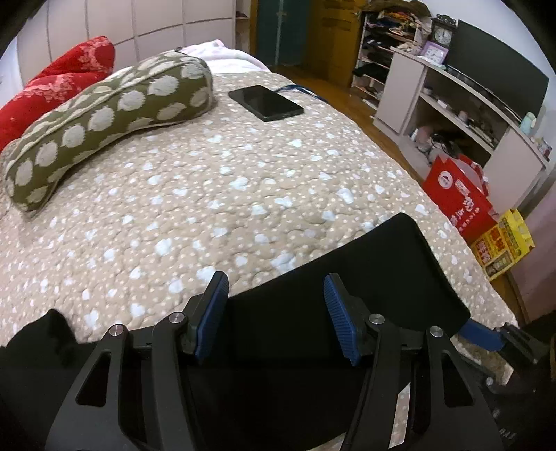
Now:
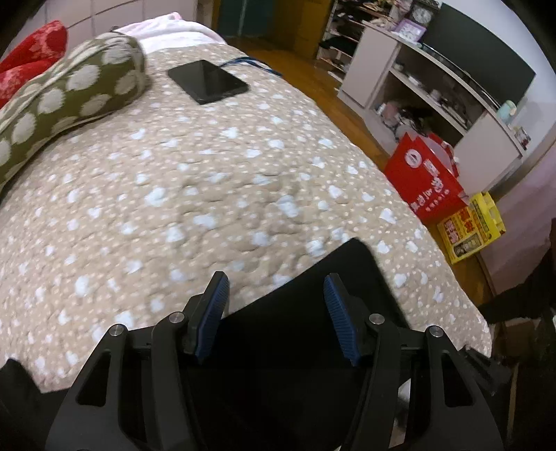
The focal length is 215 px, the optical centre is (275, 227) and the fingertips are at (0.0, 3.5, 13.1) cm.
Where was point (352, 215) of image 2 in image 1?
[393, 207]
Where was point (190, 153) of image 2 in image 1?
[266, 155]
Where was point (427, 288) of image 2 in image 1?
[458, 269]
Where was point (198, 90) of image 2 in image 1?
[261, 110]
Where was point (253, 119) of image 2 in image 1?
[312, 134]
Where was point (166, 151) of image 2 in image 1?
[245, 152]
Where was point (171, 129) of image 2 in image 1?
[245, 137]
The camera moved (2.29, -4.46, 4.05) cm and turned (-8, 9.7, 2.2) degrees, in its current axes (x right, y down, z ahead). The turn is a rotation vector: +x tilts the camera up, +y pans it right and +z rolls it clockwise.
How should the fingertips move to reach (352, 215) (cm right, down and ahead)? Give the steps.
In image 1: (393, 207)
Lens distortion: too large to triangulate
Estimated depth ≈ 17.1 cm
Right of the camera ≈ 6.4 cm
Down from the camera ≈ -1.0 cm
Offset = (right, down, depth) - fingertips = (6.4, -1.0, 17.1) - (0.0, 3.5, 13.1) = (6.4, -4.5, 4.0) cm
Would closing now pinch that exact spot? no
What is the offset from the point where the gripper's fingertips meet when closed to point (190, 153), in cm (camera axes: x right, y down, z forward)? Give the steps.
In image 1: (266, 155)
Lens distortion: too large to triangulate
Estimated depth ≈ 17.1 cm
Right of the camera ≈ -7.4 cm
Down from the camera ≈ -6.6 cm
Offset = (right, down, depth) - fingertips = (-7.4, -6.6, 17.1) - (0.0, 3.5, 13.1) = (-7.4, -10.1, 4.0) cm
Would closing now pinch that exact spot? no
